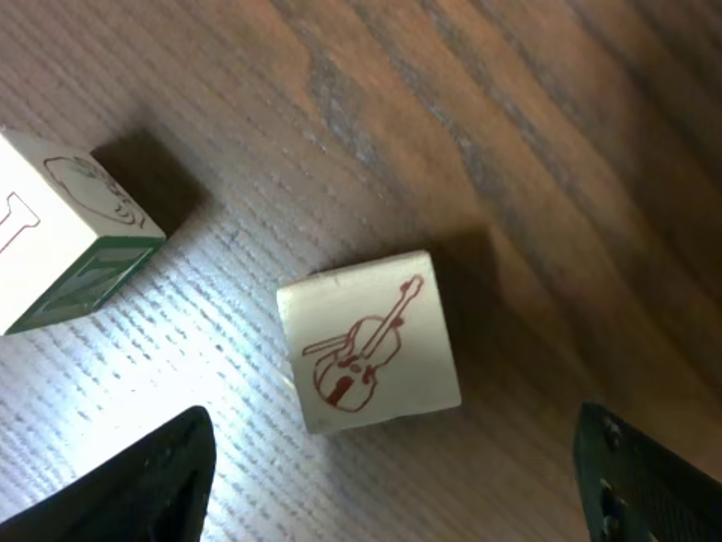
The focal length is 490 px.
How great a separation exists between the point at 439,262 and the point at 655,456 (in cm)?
6.4

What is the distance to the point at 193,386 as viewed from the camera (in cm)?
12.8

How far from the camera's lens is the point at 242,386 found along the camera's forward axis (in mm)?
127

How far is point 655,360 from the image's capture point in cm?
11.8

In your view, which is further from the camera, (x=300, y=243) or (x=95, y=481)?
(x=300, y=243)

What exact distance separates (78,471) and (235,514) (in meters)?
0.04

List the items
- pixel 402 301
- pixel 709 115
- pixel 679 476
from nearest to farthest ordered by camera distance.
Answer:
pixel 679 476
pixel 402 301
pixel 709 115

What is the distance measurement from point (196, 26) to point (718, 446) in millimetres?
169

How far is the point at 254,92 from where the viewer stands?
0.12 meters

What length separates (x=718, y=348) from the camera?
11.7cm

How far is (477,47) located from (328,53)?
0.120 feet

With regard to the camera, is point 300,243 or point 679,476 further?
point 300,243

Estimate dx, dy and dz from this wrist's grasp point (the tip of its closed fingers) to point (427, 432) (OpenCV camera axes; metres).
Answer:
(0.013, 0.007, 0.029)

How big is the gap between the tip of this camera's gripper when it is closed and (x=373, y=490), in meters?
0.04

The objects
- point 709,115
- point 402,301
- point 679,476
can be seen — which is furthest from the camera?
point 709,115

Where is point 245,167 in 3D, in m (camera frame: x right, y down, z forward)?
(-0.029, -0.026, 0.124)

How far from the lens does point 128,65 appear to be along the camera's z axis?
0.409 feet

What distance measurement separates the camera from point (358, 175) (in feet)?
0.40

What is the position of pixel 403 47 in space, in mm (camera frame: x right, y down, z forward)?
(11, -55, 119)

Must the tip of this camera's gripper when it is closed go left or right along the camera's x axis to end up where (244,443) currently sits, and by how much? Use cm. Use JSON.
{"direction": "left", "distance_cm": 3.5}

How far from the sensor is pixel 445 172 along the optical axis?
0.12m

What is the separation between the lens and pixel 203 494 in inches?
3.65

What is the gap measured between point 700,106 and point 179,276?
136mm

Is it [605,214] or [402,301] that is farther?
[605,214]

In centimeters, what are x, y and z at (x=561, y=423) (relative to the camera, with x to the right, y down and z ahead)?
(5.1, 3.9, 12.1)

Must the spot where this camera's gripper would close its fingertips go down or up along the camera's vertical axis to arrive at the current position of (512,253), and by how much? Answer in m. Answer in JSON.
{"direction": "up", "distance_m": 0.039}

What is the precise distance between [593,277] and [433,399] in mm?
55
